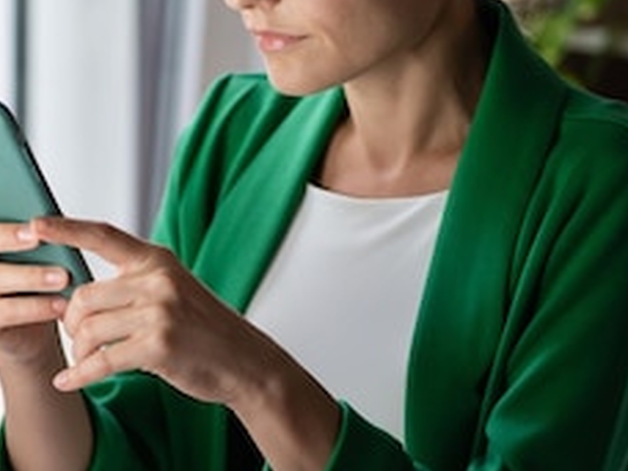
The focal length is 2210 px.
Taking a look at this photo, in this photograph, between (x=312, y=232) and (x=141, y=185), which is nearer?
(x=312, y=232)

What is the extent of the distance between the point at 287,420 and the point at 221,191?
1.52ft

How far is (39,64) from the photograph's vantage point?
2.88 meters

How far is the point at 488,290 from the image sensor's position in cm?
156

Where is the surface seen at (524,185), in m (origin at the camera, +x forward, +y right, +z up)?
(1.57, 0.15, 0.03)

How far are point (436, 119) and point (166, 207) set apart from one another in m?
0.26

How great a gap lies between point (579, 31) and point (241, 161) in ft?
5.11

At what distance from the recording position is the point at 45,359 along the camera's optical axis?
151 cm

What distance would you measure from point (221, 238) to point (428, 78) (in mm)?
217

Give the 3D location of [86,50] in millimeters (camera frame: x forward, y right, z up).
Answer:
(2886, -297, 242)

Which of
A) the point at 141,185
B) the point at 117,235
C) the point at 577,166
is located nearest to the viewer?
the point at 117,235

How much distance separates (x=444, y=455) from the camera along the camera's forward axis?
157 cm

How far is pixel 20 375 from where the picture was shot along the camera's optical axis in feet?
4.93

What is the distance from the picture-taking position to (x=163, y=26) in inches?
120

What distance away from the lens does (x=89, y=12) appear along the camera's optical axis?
2.88 meters

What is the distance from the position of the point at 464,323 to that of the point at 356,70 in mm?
194

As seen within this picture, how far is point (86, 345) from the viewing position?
1328 millimetres

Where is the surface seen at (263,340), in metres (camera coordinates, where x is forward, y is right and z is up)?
(1.36, -0.03, -0.06)

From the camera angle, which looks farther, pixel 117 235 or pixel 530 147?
pixel 530 147

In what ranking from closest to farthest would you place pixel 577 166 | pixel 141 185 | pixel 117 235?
pixel 117 235 → pixel 577 166 → pixel 141 185

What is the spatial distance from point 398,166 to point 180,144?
214 millimetres

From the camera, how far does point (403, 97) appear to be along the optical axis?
168 centimetres
